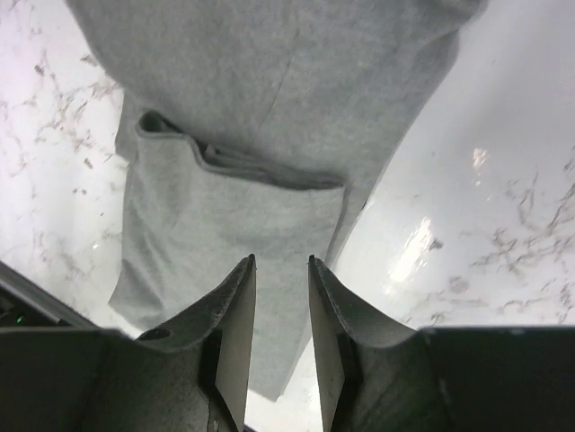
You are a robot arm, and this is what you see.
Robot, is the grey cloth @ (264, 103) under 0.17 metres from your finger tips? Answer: yep
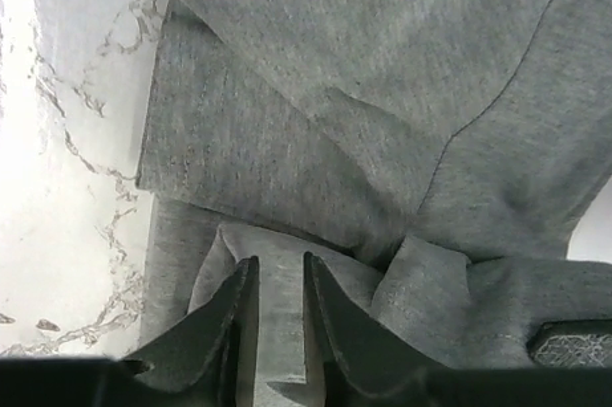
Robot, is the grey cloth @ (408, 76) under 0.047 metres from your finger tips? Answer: nope
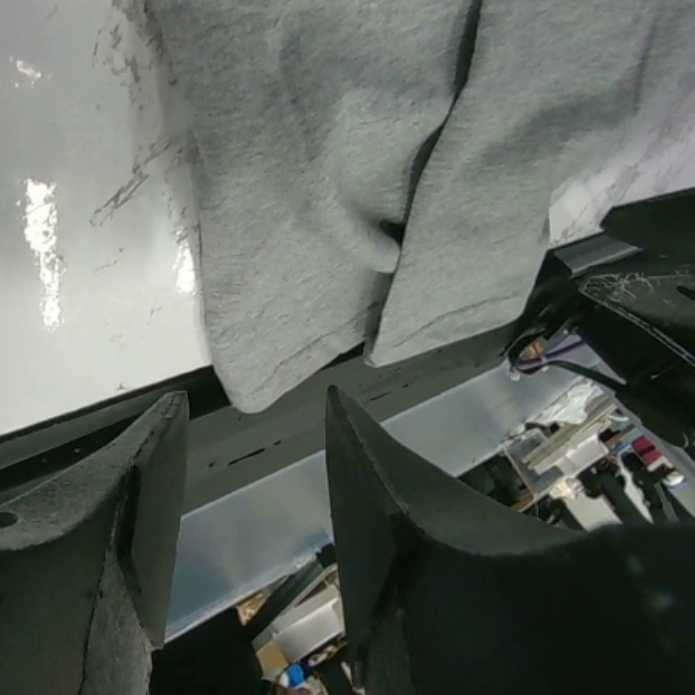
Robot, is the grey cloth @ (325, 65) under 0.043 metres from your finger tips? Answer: nope
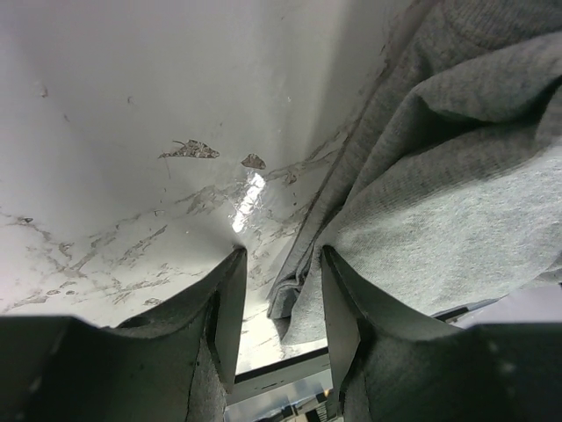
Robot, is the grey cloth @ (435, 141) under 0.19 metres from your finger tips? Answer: yep
